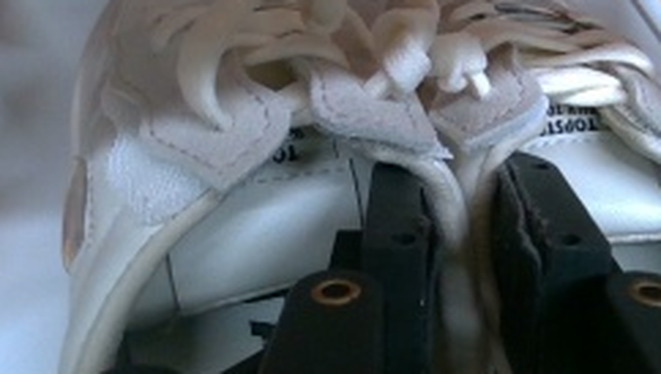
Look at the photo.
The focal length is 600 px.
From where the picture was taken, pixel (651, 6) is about 0.209 m away.
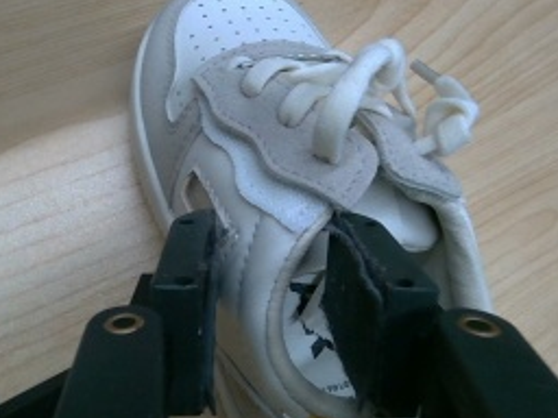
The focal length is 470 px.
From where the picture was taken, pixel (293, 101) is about 0.109 m away.
